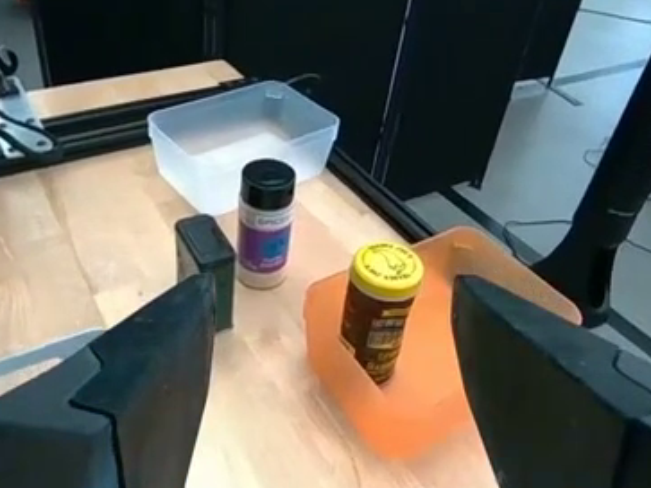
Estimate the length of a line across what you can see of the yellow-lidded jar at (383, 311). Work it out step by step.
Actual size ≈ 4.4 cm
Endpoints: (344, 299), (406, 319)
Apparent size = √((406 − 344)² + (319 − 299)²) = 65 px
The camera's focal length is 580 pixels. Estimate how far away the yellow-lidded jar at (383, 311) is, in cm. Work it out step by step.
Depth = focal length × actual size / apparent size = 580 × 4.4 / 65 = 39.3 cm
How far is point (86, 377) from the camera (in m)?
0.066
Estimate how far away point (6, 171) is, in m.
0.619
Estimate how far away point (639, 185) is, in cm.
142.7
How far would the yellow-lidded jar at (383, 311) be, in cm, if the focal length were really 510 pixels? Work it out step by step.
Depth = focal length × actual size / apparent size = 510 × 4.4 / 65 = 34.5 cm
